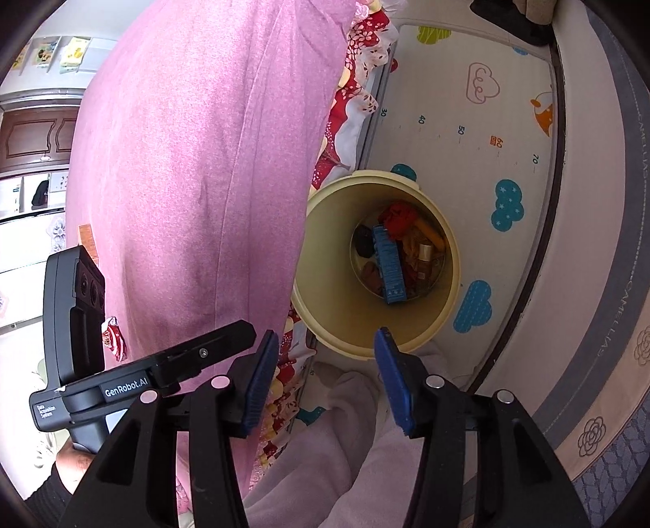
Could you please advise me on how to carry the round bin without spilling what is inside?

Keep it upright and hold it firmly so the items inside do not fall out.

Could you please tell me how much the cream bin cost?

Sorry, I can't tell its price.

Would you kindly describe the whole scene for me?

A black gripper with blue-tipped fingers is in the foreground, beside a large expanse of pink fabric with a patterned ruffled edge. A round cream bin holding a few colourful items stands on a pale mat with playful printed shapes. Someone's legs in light trousers are at the bottom, and a hand is visible at the lower left.

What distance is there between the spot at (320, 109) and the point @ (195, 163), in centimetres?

Approximately 18 cm.

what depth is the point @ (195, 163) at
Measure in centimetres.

Approximately 19 cm.

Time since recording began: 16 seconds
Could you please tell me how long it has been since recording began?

It has been 16 seconds since recording began.

